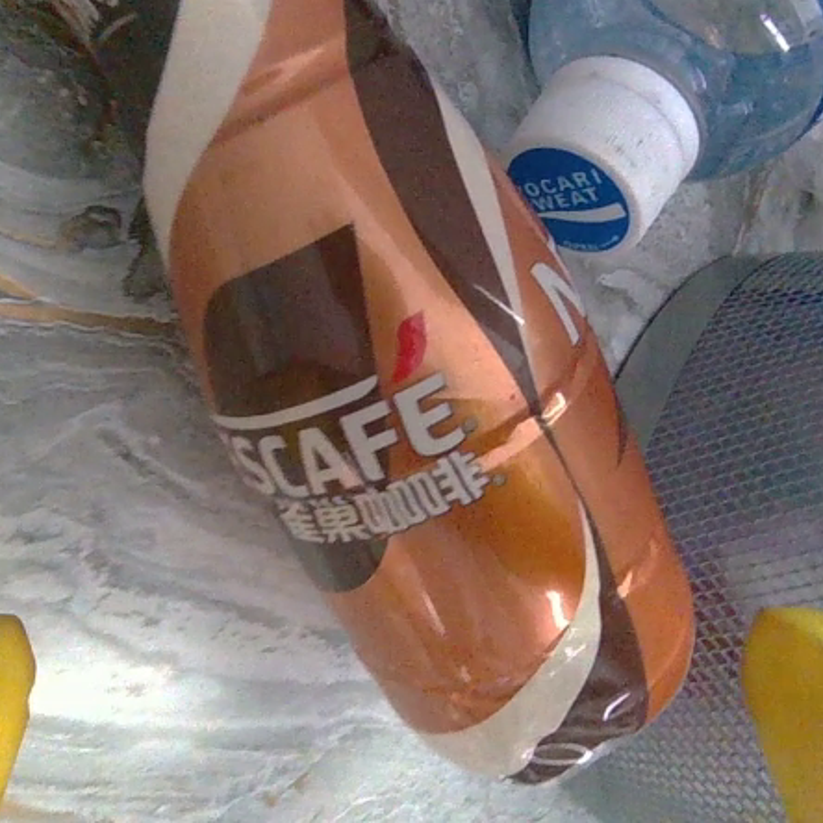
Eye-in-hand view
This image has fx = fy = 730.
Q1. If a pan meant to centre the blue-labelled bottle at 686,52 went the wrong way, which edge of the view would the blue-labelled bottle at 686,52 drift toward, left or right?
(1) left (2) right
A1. (2)

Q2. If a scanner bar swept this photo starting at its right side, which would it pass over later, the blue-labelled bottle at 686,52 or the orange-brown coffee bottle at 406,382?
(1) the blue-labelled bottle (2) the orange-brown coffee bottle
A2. (2)

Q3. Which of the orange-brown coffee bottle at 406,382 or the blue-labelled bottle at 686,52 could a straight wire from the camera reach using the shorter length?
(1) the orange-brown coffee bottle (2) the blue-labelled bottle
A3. (1)

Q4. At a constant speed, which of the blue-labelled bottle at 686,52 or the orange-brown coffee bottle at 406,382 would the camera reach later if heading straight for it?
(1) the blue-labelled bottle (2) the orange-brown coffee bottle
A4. (1)

